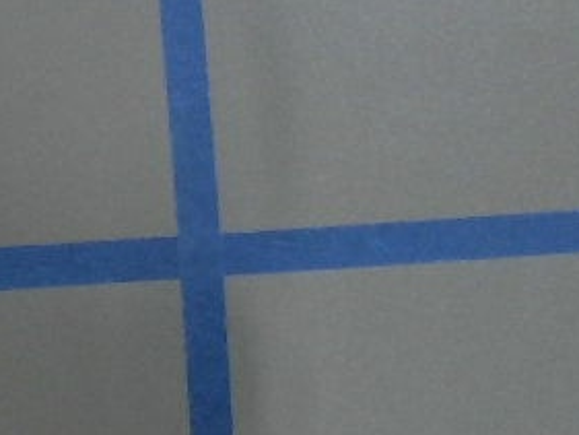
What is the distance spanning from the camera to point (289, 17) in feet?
0.744

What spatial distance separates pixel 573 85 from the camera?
0.231 metres

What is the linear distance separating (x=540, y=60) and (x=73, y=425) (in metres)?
0.138

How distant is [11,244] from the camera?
21.7cm

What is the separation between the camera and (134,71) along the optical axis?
0.223 m

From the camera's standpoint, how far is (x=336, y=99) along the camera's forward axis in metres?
0.226

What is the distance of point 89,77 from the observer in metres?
0.222

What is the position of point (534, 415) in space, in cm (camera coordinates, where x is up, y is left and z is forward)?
(-4.6, -5.6, 22.5)

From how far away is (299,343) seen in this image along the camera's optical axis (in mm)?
221

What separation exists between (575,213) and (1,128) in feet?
0.443

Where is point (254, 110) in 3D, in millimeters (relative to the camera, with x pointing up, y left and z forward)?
(25, 8, 225)

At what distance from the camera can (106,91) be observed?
0.728 ft

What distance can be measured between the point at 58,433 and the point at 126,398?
18mm

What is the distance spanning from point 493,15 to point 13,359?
0.138 metres

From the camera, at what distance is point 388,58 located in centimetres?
22.8

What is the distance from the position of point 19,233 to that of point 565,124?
130mm

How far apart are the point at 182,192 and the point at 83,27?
0.148ft

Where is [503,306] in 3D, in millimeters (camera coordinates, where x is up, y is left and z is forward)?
(-21, -49, 226)
